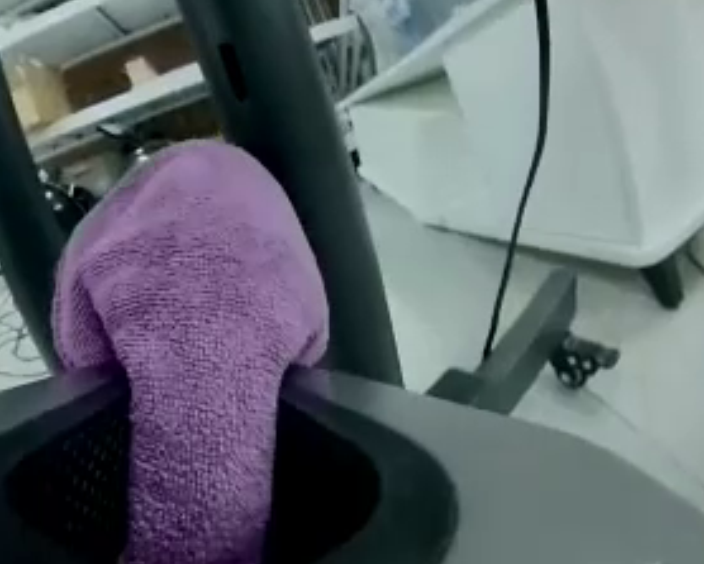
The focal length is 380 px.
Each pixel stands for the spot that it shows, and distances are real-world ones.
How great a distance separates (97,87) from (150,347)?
2.135m

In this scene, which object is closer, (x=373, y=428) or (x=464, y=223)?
(x=373, y=428)

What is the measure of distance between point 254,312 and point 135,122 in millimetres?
2017

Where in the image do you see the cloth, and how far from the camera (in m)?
(188, 355), 0.076 m

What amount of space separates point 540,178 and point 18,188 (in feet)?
2.008

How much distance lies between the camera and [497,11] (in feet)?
1.466

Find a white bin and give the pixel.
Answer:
(593,77)

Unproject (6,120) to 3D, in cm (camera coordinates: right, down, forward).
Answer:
(-21.4, -9.4, 15.9)

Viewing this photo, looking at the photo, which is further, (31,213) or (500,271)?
(500,271)

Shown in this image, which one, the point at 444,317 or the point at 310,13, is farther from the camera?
the point at 310,13

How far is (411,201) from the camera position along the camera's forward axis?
0.997 meters

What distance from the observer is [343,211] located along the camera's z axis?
0.512ft

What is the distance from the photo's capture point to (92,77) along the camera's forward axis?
1463 millimetres

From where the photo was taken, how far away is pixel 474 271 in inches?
27.75

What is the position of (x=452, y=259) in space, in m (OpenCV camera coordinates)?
(0.190, -0.039, 0.771)

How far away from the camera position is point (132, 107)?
3.890 ft

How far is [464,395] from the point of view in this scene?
0.290 m

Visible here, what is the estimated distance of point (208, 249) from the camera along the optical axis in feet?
0.292

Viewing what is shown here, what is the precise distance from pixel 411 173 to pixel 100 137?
5.352 ft
